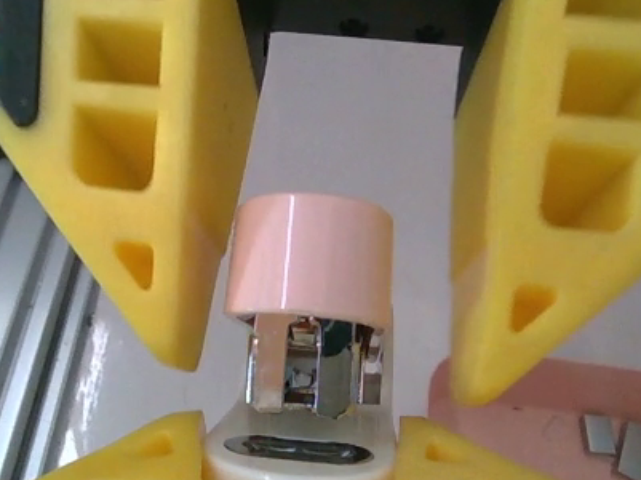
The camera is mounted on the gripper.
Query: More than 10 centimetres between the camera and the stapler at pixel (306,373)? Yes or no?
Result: No.
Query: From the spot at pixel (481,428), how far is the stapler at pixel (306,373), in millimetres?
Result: Looks like 246 millimetres.
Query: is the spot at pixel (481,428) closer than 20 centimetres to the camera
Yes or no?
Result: No.
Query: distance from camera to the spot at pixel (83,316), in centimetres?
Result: Roughly 32.1 centimetres.
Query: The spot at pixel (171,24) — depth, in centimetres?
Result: The depth is 7.5 centimetres.
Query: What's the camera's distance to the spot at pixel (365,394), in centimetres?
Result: It's roughly 8.7 centimetres from the lens.
